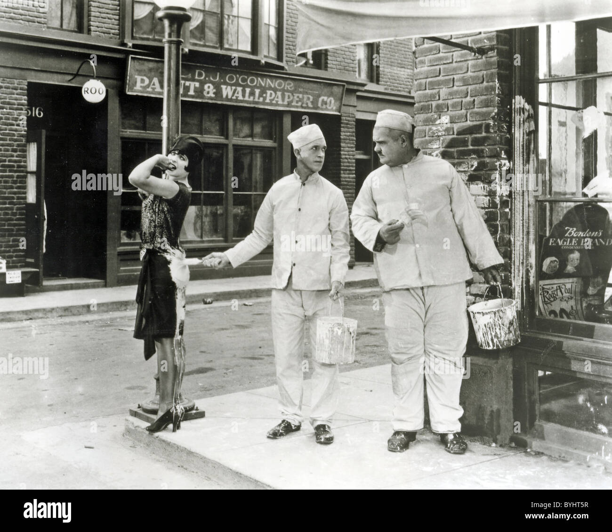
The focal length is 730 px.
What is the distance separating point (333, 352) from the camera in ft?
15.6

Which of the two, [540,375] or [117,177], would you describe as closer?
[540,375]

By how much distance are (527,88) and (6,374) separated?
5.90 metres

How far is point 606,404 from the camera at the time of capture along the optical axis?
4.57 m

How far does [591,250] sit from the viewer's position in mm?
4883

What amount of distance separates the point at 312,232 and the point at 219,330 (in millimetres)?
5595

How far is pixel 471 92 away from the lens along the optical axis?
5035 millimetres

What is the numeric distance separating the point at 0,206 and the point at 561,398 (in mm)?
10575

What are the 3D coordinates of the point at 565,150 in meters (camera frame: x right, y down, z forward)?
(1.75, -0.78, 4.94)

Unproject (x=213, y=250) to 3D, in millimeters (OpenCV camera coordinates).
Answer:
(-1973, -325, 15562)

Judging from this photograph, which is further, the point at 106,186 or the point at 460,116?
the point at 106,186

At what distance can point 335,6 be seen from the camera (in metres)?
5.16

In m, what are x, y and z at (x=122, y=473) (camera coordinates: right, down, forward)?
(-1.18, 1.34, 4.71)

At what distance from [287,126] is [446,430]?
13.2 metres

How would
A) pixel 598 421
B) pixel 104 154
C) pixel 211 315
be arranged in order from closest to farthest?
pixel 598 421, pixel 211 315, pixel 104 154

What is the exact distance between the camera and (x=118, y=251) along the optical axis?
14.1 m

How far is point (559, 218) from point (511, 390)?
119 cm

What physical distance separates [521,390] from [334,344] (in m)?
1.28

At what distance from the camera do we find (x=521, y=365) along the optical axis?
4.88 metres

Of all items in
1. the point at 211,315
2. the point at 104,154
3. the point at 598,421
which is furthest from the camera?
the point at 104,154

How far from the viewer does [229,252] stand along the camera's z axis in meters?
5.29

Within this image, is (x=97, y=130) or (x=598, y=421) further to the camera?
(x=97, y=130)

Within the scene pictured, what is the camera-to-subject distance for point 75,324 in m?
10.9
